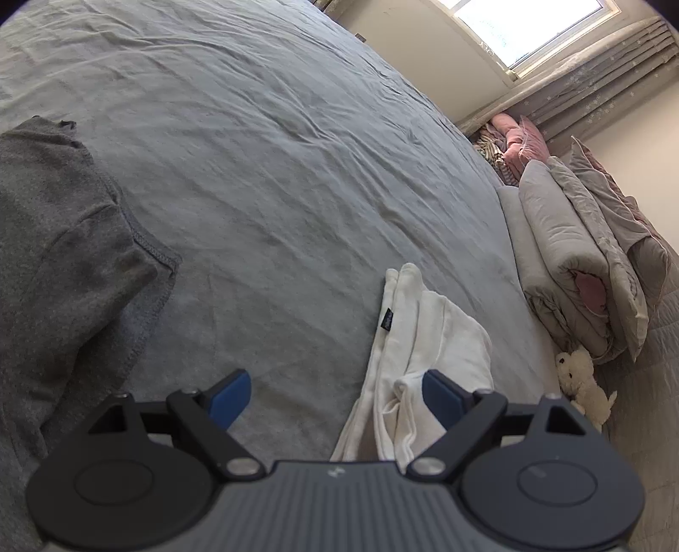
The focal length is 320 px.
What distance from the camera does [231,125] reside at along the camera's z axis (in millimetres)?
302

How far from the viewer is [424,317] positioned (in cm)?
32.4

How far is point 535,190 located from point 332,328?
0.980 meters

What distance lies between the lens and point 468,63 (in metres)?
1.670

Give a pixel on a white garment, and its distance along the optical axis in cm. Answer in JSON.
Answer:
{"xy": [429, 340], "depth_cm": 31.3}

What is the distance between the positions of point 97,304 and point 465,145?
4.462 ft

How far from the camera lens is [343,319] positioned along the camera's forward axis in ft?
0.938

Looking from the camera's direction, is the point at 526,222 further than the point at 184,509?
Yes

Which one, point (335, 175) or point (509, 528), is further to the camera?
point (335, 175)

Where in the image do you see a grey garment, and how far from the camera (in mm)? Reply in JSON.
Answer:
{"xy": [64, 255], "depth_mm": 117}

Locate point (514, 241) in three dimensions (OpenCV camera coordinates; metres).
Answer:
(0.547, -0.174, 0.843)

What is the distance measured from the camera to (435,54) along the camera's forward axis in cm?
169.9

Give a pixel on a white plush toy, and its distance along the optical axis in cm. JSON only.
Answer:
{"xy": [582, 378], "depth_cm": 61.4}

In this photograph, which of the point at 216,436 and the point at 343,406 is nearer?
the point at 216,436

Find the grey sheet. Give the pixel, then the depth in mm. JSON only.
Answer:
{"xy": [276, 149], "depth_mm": 332}

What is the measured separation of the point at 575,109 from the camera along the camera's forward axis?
1.516 metres

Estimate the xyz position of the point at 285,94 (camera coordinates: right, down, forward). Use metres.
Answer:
(-0.076, -0.311, 0.407)

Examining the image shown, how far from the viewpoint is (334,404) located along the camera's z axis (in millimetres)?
240

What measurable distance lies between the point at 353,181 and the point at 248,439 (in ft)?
1.118

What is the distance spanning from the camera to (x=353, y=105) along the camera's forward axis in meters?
0.552

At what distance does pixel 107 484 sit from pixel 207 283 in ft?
0.604
